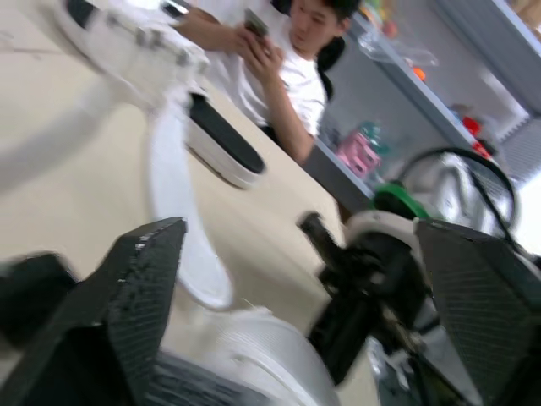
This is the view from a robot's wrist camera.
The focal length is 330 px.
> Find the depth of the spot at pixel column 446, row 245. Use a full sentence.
In camera coordinates, the spot at pixel column 446, row 245 has a depth of 8.6 centimeters.
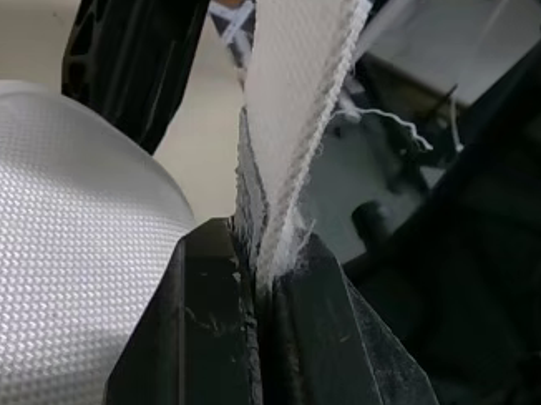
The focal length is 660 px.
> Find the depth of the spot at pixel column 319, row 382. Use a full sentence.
In camera coordinates, the spot at pixel column 319, row 382 has a depth of 6.2 centimeters.
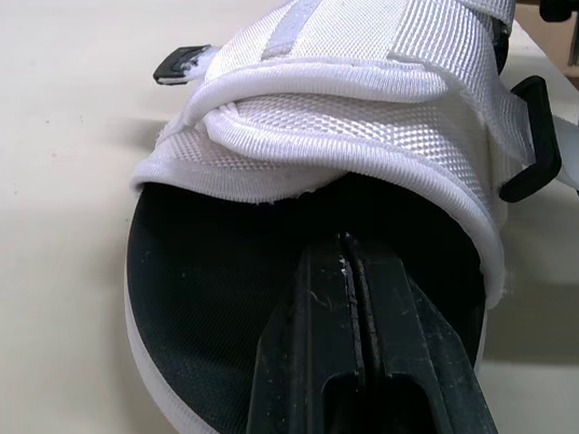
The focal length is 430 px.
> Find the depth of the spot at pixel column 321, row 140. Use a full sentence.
In camera coordinates, the spot at pixel column 321, row 140 has a depth of 8.2 centimeters.
